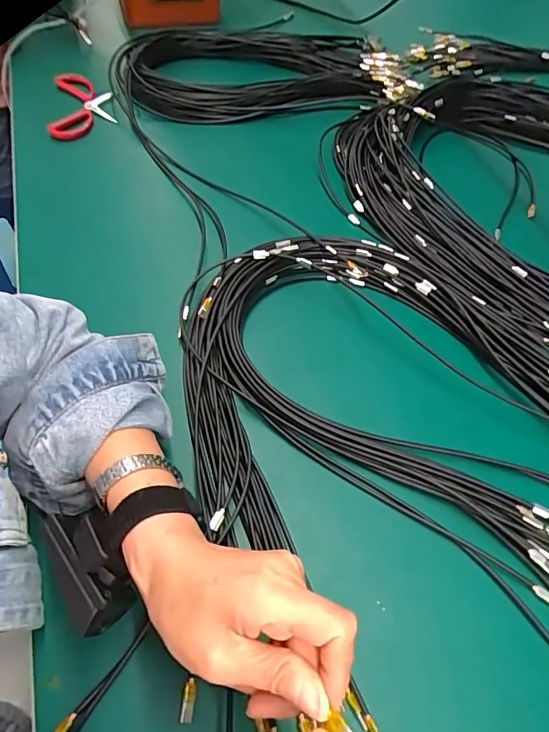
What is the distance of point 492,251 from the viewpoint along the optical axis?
540mm

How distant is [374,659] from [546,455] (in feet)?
0.769

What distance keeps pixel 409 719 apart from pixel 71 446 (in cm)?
30.1

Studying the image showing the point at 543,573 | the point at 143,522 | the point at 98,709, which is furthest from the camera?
the point at 543,573

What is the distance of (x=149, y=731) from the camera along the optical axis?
30.0 centimetres

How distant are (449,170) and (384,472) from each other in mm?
498

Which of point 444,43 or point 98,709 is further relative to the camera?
point 444,43

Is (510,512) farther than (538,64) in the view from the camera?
No

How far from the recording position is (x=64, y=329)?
35.1 centimetres

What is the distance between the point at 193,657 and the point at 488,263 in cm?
48.6

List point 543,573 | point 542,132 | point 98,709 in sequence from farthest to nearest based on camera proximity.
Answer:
point 542,132 → point 543,573 → point 98,709

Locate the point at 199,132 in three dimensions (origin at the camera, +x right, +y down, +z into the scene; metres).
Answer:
(-0.117, -0.365, 0.736)

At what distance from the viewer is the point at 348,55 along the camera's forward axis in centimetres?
84.1

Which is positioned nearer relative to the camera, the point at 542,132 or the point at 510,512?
the point at 510,512

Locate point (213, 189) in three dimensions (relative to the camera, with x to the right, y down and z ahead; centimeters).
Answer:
(-8.0, -23.1, 61.7)

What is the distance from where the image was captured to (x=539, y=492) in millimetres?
397

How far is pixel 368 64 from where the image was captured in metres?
0.815

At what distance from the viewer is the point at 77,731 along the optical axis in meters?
0.297

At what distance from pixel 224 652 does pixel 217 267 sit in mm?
380

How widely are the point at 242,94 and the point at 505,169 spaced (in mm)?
413

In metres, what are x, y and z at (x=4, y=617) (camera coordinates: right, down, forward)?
(-0.162, 0.151, 0.283)

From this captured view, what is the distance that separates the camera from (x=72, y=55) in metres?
0.811

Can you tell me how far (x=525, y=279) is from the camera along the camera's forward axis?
521 millimetres
